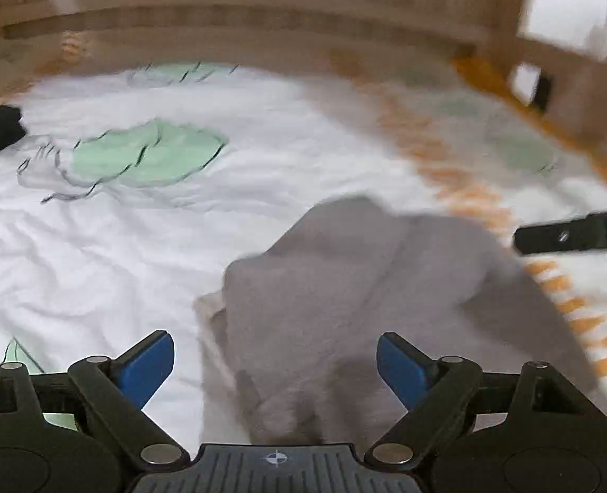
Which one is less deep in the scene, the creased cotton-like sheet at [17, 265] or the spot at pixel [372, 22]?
The creased cotton-like sheet at [17, 265] is nearer.
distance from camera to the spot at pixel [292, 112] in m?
That's 0.643 m.
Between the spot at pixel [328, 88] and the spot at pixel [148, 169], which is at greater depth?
That's the spot at pixel [328, 88].
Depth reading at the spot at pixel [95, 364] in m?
0.088 m or so.
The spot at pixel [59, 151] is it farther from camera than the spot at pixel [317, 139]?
no
